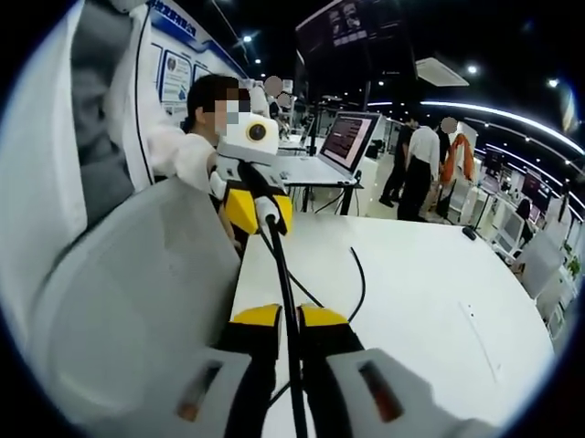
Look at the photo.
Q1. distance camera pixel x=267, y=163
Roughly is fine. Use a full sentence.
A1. From the viewpoint of this photo, pixel x=267, y=163 is 0.24 m away.

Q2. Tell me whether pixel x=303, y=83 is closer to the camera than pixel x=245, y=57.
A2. Yes

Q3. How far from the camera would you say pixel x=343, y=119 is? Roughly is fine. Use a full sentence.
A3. Pixel x=343, y=119 is at a depth of 0.72 m.

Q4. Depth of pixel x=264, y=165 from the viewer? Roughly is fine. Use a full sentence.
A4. The depth at pixel x=264, y=165 is 0.24 m.

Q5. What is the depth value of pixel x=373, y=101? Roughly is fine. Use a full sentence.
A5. Pixel x=373, y=101 lies at roughly 4.52 m from the camera.

